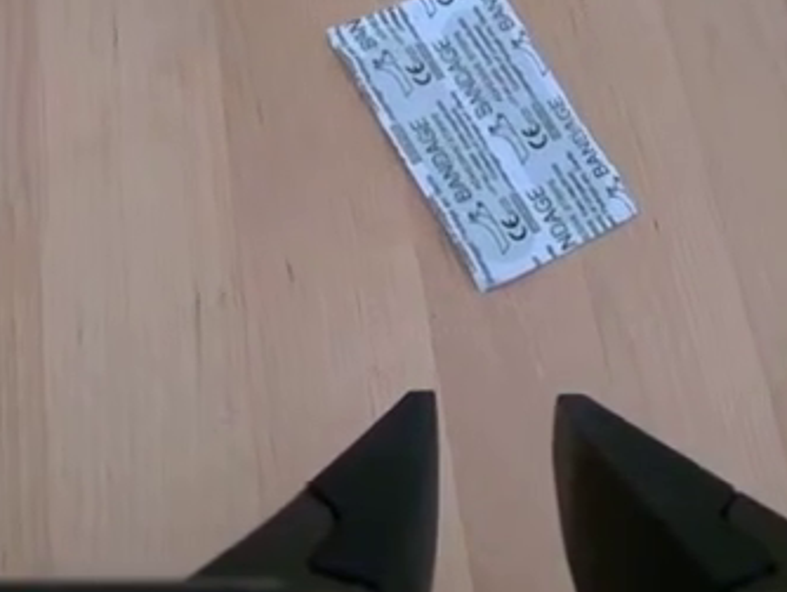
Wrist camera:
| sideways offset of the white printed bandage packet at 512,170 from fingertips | 1.2 cm right. |
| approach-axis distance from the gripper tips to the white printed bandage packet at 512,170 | 12.4 cm. |
